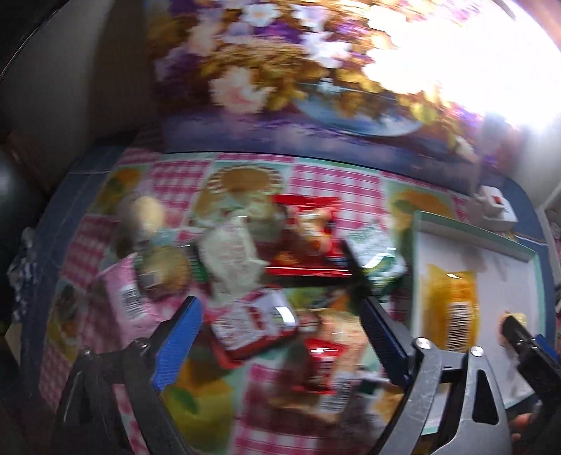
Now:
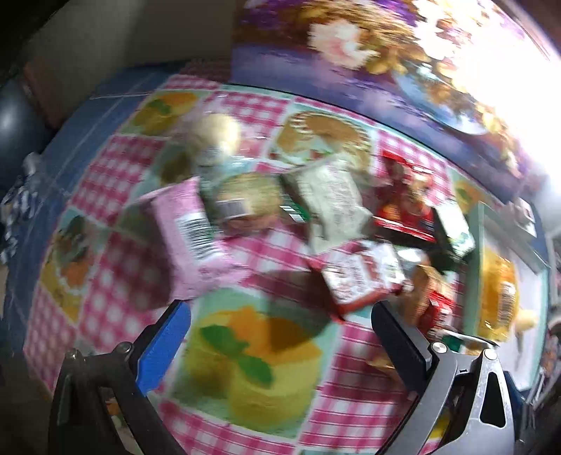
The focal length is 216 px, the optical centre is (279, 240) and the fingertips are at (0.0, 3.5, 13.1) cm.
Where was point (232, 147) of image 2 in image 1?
[155, 224]
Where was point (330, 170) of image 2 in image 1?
[226, 230]
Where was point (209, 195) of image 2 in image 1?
[140, 268]
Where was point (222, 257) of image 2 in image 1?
[147, 316]
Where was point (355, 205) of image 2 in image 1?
[247, 259]
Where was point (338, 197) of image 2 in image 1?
[232, 255]
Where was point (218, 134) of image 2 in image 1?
[141, 216]
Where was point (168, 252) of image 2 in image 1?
[114, 315]
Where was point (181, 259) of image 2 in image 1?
[122, 319]
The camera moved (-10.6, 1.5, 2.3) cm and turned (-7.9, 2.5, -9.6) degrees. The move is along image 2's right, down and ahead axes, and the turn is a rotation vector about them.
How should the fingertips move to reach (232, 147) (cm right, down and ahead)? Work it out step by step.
Match in image 1: (155, 224)
Lens distortion: too large to triangulate
Depth ≈ 19.3 cm
Right of the camera ≈ -4.6 cm
Down from the camera ≈ -9.0 cm
From the fingertips = (right, down, depth) - fingertips = (-4.6, -9.0, 19.3) - (0.0, 3.5, 13.1) = (-4.6, -12.5, 6.2) cm
Between the fingers? no
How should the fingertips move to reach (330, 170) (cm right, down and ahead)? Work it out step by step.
Match in image 1: (226, 230)
Lens distortion: small
Corrected for the turn = (226, 230) rotated by (7.9, -2.5, 9.6) degrees = (220, 190)
Parallax in x = 220 - 330 = -110 px
Pixels from centre = 220 - 279 = -59 px
Depth = (focal length · move right - pixels from centre · move ahead) / parallax = (216 · (-10.6) - (-59) · 2.3) / (-110) = (-2289.6 - (-135.7)) / (-110) = -2153.9 / (-110) = 19.6 cm
Right of the camera ≈ 4.9 cm
Down from the camera ≈ -6.7 cm
From the fingertips = (right, down, depth) - fingertips = (4.9, -6.7, 19.6) - (0.0, 3.5, 13.1) = (4.9, -10.2, 6.5) cm
Between the fingers? no
